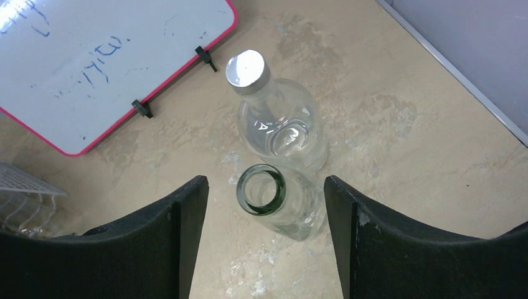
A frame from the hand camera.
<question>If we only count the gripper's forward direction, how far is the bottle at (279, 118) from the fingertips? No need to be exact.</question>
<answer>I'd say 4 inches.</answer>
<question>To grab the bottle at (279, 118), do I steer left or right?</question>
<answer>The bottle at (279, 118)? right.</answer>
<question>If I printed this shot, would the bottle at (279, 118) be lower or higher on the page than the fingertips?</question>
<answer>In the shot, the bottle at (279, 118) appears higher than the fingertips.</answer>
